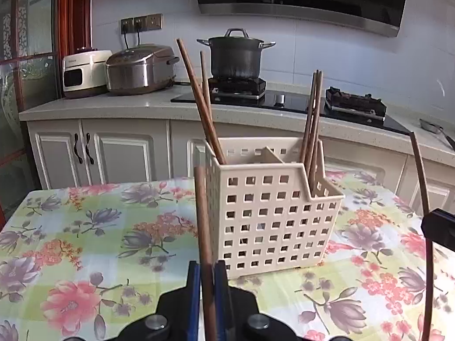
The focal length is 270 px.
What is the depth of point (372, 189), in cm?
53.6
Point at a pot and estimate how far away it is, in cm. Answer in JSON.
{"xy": [236, 56], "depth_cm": 85.0}
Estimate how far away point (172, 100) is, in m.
0.839
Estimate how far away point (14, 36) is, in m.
0.928
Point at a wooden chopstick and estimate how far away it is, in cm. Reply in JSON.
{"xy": [207, 282], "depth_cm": 11.9}
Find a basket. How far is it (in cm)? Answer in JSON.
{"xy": [268, 222], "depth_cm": 27.6}
